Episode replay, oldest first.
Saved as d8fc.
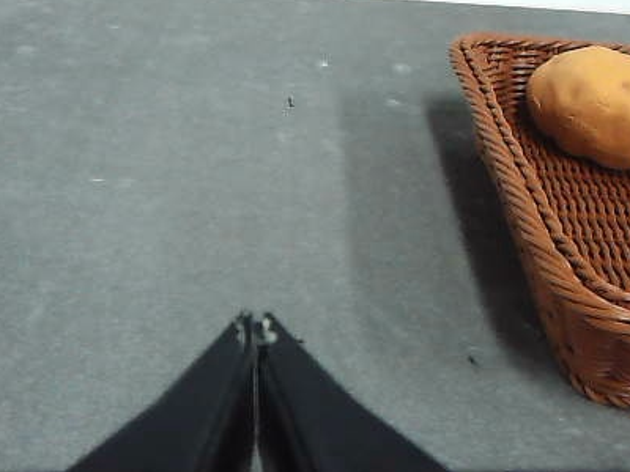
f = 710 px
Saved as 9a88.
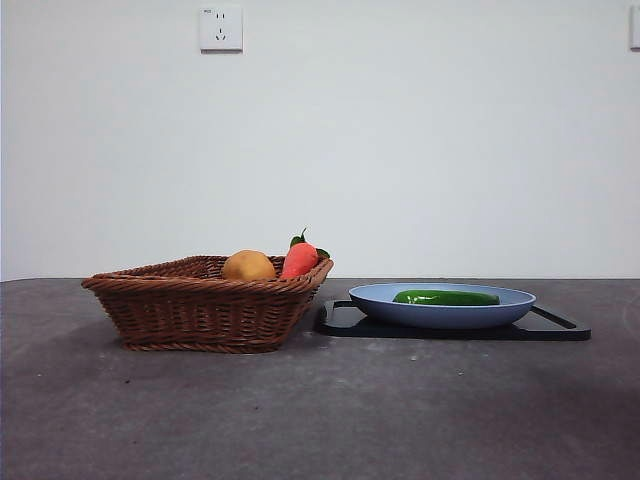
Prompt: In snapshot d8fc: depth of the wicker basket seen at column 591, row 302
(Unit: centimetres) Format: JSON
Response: {"result_cm": 26}

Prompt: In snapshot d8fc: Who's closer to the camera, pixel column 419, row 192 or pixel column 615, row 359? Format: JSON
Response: {"result": "pixel column 615, row 359"}

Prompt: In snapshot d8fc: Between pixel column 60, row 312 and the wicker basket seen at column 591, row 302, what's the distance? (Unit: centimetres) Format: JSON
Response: {"result_cm": 21}

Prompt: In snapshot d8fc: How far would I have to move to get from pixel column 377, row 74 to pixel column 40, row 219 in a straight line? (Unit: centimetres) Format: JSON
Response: {"result_cm": 30}

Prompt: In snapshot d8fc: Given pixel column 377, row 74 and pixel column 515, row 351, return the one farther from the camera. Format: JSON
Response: {"result": "pixel column 377, row 74"}

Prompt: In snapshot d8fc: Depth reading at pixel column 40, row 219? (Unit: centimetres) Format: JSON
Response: {"result_cm": 35}

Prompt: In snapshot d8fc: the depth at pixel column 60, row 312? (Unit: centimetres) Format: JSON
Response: {"result_cm": 30}

